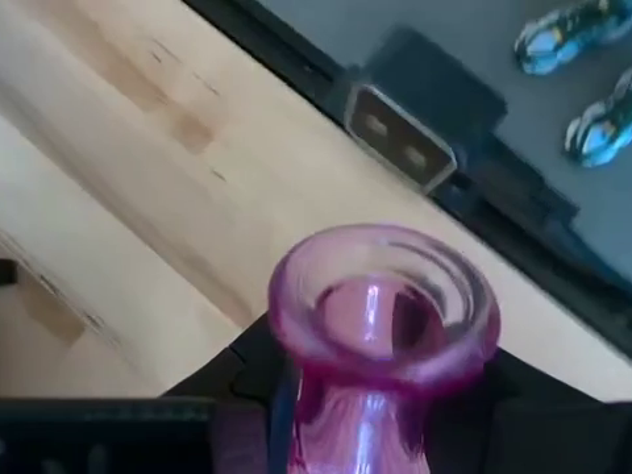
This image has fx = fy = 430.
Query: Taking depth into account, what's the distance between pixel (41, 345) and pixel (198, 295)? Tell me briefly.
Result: 0.073 m
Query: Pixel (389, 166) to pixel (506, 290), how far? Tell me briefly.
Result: Estimated: 0.073 m.
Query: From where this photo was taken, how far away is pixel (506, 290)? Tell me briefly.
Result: About 0.181 m.
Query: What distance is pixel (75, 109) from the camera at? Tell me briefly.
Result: Around 0.196 m.
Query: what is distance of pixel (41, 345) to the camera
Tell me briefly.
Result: 0.186 m or so.
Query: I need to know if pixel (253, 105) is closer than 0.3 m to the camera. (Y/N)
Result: Y
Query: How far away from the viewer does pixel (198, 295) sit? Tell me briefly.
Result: I'd say 0.186 m.
